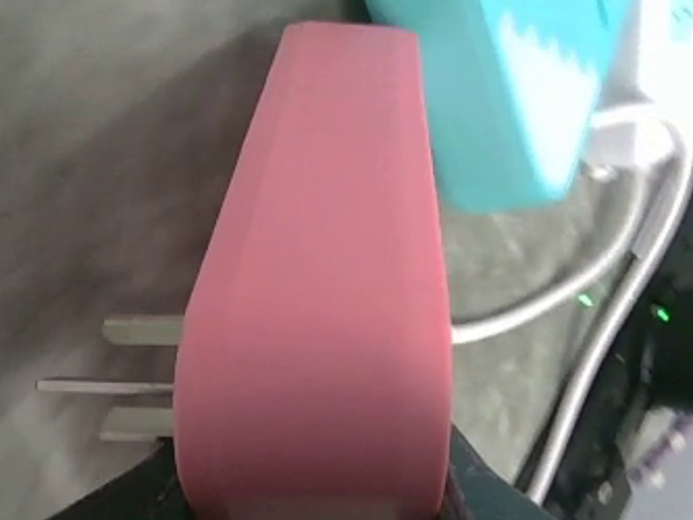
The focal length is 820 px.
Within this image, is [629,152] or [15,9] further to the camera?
[629,152]

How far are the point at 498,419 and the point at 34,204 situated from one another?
21.0 cm

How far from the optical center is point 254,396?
0.318ft

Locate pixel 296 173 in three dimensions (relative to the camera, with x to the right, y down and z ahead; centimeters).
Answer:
(-0.8, -1.3, 12.8)

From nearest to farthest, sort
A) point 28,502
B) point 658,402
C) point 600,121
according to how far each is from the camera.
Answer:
point 28,502 → point 600,121 → point 658,402

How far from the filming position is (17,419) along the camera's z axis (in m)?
0.16

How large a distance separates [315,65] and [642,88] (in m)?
0.17

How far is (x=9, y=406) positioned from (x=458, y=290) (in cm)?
15.8

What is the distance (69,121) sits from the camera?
0.16 metres

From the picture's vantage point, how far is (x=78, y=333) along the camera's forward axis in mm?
169

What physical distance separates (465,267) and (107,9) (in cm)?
15.3

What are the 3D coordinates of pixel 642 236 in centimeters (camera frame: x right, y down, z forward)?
(13.5, -1.1, 37.1)

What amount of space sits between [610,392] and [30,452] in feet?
0.91

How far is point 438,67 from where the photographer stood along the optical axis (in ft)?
0.66

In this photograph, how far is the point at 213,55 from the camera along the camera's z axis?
0.18 meters

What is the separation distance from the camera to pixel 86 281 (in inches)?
6.67

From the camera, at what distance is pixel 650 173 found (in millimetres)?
365

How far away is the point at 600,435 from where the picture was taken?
37.0cm

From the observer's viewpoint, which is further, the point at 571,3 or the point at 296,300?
the point at 571,3

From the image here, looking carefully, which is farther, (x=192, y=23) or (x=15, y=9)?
(x=192, y=23)

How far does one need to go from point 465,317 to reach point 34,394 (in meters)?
0.16

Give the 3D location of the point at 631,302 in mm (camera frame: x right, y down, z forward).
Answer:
(133, 20, 378)

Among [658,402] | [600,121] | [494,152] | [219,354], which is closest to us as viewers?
[219,354]
